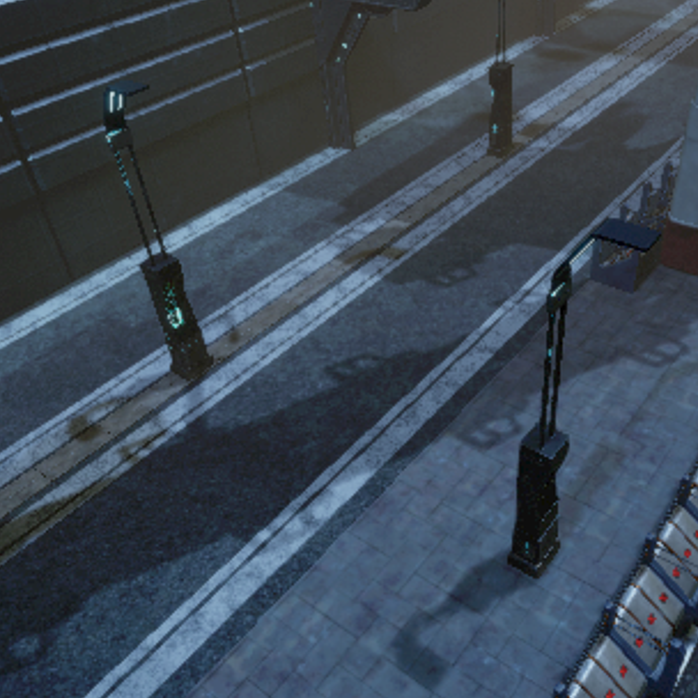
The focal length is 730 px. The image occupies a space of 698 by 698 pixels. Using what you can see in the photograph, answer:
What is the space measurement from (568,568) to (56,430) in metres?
9.27

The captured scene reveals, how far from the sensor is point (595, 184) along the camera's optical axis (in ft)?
62.0

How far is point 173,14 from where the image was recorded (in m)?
16.9

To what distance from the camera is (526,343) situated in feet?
46.7

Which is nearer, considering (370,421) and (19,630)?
(19,630)

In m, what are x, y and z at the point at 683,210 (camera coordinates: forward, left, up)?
(14.61, -6.95, 2.88)

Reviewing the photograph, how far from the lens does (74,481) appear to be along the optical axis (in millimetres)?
12832

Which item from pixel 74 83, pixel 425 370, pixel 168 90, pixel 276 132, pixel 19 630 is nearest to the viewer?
pixel 19 630

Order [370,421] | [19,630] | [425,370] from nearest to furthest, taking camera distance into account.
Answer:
1. [19,630]
2. [370,421]
3. [425,370]

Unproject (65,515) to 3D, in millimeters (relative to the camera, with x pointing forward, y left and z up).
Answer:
(12246, 4462, -2669)

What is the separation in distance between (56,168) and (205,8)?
511 cm

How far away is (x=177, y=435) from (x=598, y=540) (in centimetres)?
738

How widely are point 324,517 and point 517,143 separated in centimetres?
1403

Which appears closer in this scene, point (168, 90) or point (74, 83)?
point (74, 83)

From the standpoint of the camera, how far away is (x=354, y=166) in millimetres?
21077

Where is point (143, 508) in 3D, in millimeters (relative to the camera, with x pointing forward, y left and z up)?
(12158, 3231, -2566)

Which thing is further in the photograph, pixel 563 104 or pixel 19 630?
pixel 563 104

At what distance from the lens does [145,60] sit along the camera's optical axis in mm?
16944

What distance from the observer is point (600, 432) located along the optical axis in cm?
1218

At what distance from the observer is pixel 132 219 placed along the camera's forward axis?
1826 centimetres

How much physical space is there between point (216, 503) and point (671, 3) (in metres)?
30.0

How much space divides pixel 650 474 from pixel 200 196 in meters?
13.3

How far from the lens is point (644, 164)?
19513 mm
